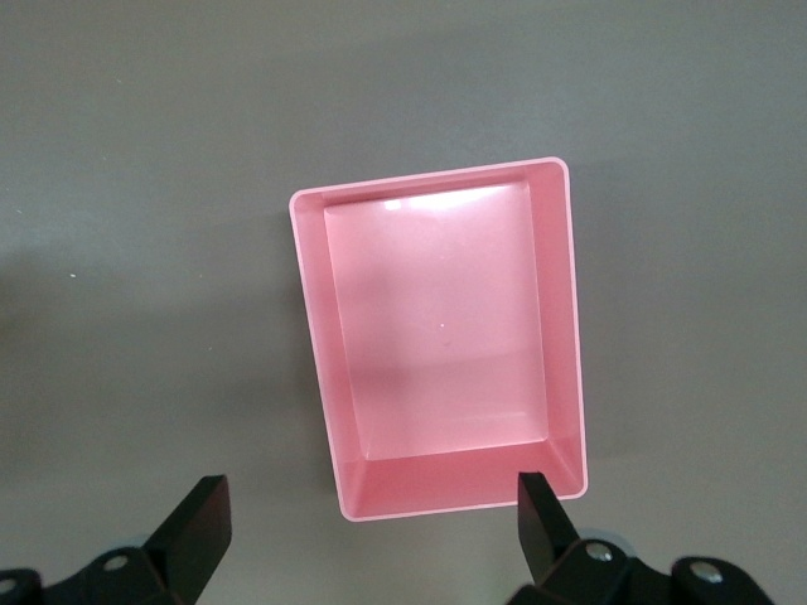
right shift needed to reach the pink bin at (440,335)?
yep
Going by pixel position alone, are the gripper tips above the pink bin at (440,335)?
nope
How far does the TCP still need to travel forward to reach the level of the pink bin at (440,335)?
37.4 cm
